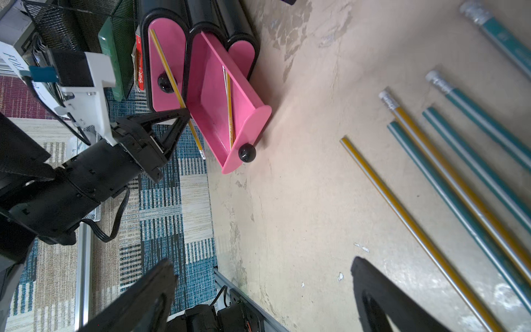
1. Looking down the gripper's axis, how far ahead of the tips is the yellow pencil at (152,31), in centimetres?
25
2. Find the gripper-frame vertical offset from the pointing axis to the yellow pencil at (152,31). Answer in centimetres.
up: 13
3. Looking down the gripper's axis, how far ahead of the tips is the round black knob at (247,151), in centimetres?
23
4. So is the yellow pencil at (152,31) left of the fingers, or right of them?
left
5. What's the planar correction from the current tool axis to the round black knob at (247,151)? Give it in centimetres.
left: 3, down: 3
